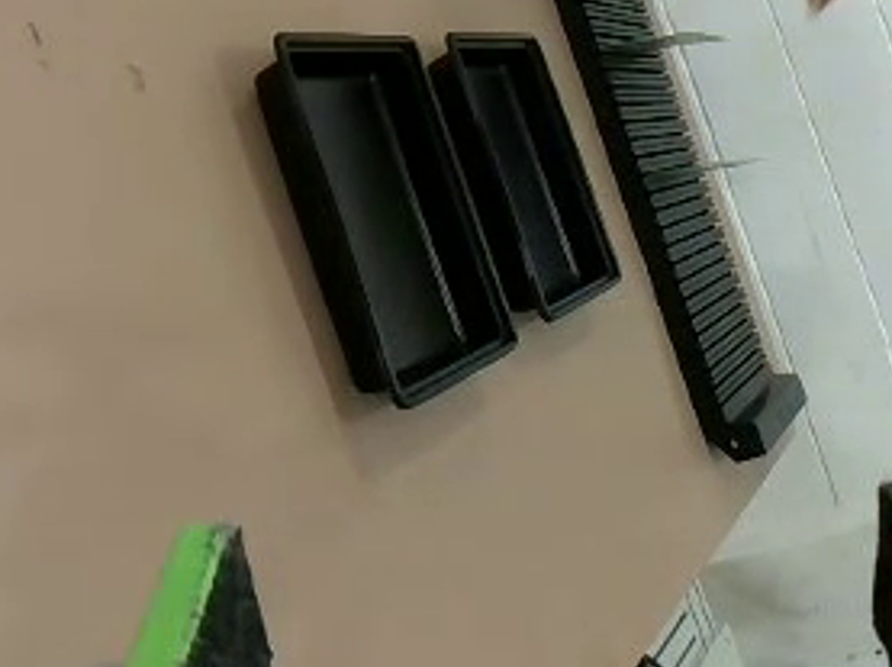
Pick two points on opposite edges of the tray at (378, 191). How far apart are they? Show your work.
Real span ≈ 18.9 cm
Edges: (324, 38), (446, 388)
Span in the image = √((446 - 324)² + (388 - 38)²) = 371 px
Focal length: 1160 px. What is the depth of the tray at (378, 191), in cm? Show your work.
Depth = focal length × real span / span in the image = 1160 × 18.9 / 371 = 59.1 cm
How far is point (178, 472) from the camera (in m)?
0.426
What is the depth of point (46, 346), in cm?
38.9
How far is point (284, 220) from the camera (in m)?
0.546
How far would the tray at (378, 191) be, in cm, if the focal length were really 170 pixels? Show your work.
Depth = focal length × real span / span in the image = 170 × 18.9 / 371 = 8.7 cm
